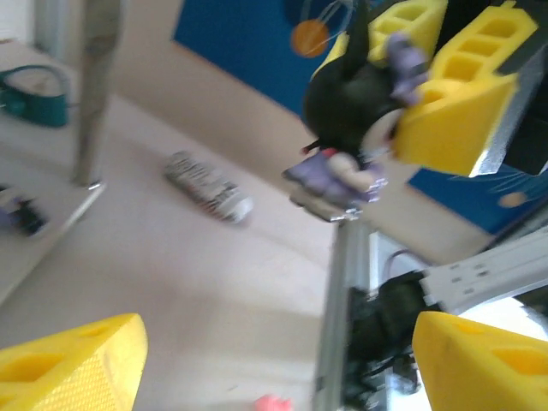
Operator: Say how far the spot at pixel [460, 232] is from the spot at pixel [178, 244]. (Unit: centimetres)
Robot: I'd say 61.0 centimetres.
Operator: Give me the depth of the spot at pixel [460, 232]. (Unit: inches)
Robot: Its depth is about 29.3 inches.
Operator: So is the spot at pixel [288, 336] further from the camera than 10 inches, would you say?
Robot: Yes.
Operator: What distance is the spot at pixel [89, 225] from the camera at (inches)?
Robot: Maybe 17.2 inches.
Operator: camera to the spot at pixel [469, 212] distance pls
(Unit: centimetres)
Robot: 69.3 centimetres from the camera.
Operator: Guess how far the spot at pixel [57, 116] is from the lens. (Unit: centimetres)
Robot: I'd say 51.0 centimetres.
